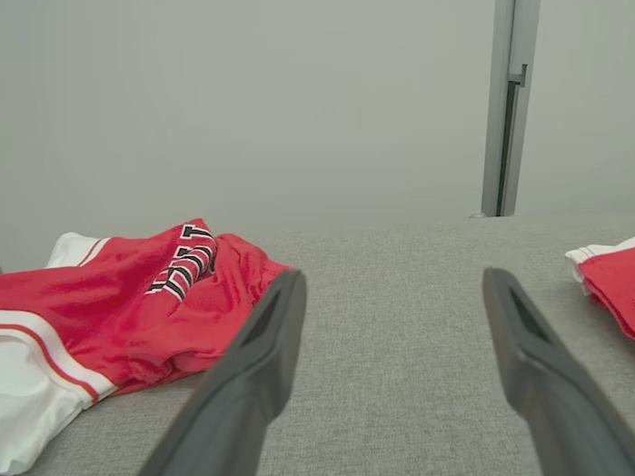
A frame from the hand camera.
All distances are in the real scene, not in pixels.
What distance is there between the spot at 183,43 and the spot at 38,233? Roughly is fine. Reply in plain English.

0.47 meters or so.

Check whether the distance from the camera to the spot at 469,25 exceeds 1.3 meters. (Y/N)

N

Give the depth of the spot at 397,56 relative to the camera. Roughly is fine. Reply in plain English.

Depth: 0.71 meters.

